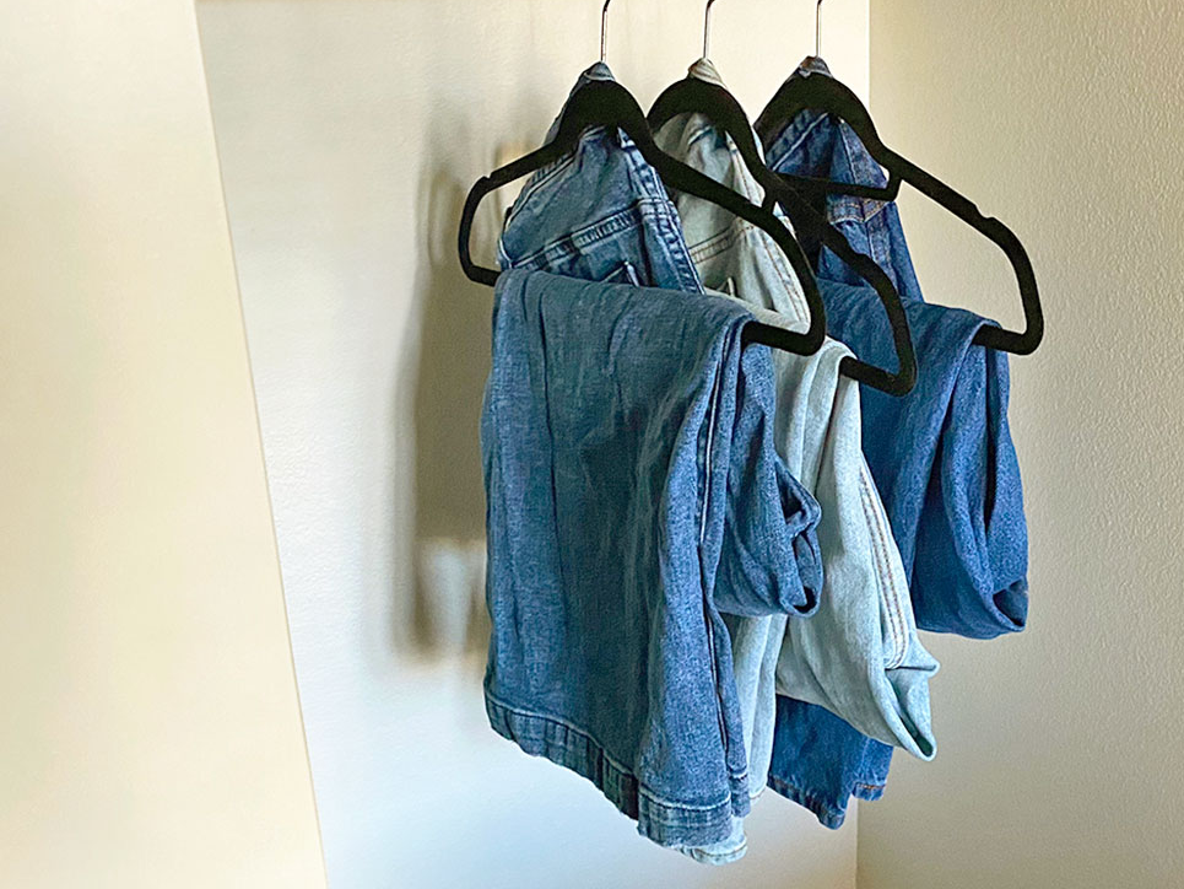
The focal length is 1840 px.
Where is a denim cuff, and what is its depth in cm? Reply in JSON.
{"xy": [621, 782], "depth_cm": 178.6}
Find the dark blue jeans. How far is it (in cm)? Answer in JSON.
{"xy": [904, 459], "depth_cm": 181.7}
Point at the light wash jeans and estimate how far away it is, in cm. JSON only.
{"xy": [832, 468], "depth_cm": 170.8}
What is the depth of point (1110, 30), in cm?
198.1
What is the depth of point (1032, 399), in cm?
220.3
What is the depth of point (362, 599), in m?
2.262
